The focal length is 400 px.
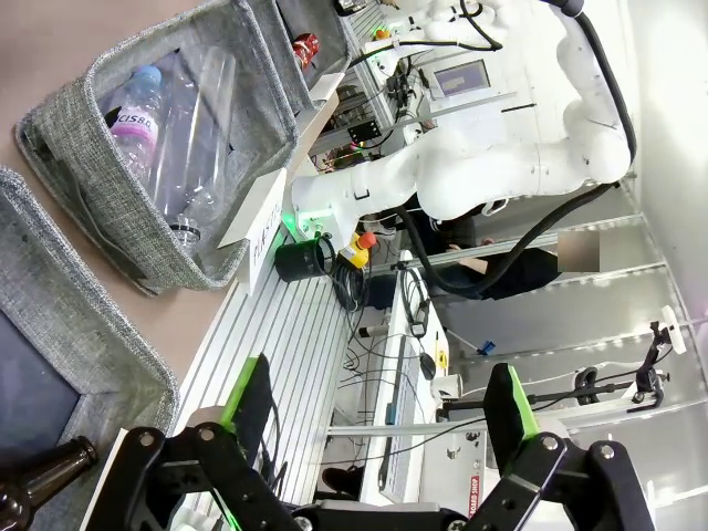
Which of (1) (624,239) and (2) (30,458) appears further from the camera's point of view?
(1) (624,239)

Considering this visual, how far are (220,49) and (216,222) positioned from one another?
22.1cm

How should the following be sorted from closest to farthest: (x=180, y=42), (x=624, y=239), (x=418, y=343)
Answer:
(x=180, y=42)
(x=418, y=343)
(x=624, y=239)

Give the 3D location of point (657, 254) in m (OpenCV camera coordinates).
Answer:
(2.597, -0.140, 2.739)

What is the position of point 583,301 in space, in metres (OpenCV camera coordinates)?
(1.840, 0.241, 2.854)

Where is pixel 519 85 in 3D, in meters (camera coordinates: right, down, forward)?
(1.219, -1.370, 2.571)

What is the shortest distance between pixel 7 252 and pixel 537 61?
3102mm

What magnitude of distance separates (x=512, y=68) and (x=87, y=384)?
3.033m

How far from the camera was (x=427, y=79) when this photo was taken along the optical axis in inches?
97.48

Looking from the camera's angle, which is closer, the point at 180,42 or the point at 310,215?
the point at 180,42

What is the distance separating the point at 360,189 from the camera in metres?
0.846

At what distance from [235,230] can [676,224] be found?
3.349m

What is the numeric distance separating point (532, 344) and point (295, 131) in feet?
9.383

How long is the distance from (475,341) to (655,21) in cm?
289.9

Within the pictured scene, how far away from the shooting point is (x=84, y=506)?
212mm

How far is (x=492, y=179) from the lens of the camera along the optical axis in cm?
72.8

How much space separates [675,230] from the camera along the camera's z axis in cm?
243.6

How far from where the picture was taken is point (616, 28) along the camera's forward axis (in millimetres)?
2179

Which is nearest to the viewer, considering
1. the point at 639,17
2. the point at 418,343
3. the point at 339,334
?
the point at 339,334

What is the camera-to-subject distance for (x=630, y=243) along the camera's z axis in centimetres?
292.2

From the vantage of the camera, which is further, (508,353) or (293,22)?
(508,353)

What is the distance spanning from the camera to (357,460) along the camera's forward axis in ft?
2.794

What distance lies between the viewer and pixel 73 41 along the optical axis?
0.931ft
